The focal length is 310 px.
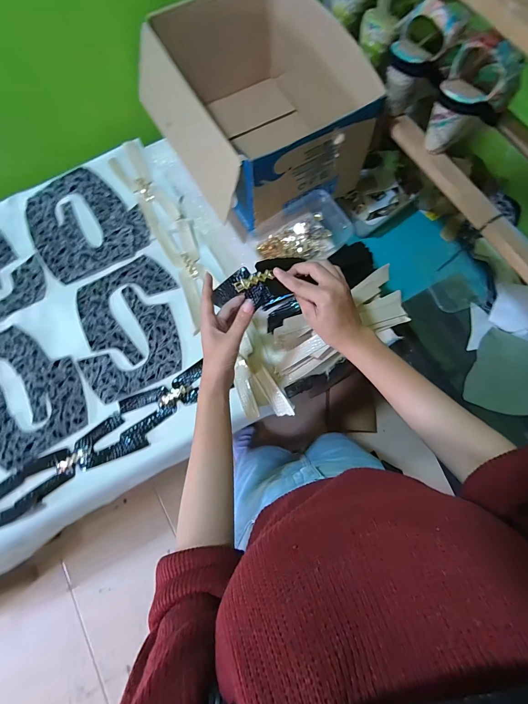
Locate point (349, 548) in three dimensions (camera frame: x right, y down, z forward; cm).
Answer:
(5.7, 13.0, 20.8)

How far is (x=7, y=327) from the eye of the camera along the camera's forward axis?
0.570 meters

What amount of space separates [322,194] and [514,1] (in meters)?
0.291

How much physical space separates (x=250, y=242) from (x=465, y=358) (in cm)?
51.1

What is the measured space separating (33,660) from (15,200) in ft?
4.623

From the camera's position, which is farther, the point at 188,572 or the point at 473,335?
the point at 473,335

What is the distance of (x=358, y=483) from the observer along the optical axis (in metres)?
0.288

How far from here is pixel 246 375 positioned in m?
0.558

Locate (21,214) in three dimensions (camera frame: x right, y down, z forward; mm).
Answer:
(-493, -278, 638)

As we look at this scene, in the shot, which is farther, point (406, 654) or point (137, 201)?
point (137, 201)

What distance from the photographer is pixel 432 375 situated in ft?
2.159

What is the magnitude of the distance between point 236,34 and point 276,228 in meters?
0.368

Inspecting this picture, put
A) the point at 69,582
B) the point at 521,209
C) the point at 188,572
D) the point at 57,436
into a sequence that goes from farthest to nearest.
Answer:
the point at 69,582 → the point at 521,209 → the point at 57,436 → the point at 188,572

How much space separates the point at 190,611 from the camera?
0.256 meters

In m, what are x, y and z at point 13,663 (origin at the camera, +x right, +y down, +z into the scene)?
(-0.818, 1.020, 1.026)

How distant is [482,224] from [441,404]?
322mm

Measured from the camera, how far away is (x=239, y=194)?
54.5 centimetres

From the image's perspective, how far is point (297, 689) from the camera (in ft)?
0.504

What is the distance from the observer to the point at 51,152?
2.360 feet

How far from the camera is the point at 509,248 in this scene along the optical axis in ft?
1.528

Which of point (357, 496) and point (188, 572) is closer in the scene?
point (357, 496)

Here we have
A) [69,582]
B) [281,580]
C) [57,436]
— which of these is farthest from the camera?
[69,582]

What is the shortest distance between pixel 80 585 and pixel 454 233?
1.594 meters
